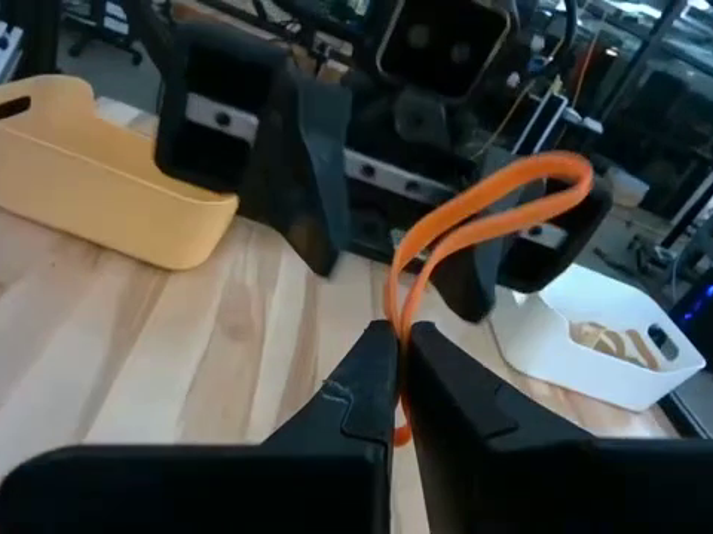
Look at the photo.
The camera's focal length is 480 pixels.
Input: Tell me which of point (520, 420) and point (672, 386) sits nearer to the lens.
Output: Point (520, 420)
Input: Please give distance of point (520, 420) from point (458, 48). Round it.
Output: Approx. 17 cm
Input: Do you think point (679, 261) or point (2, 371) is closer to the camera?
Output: Point (2, 371)
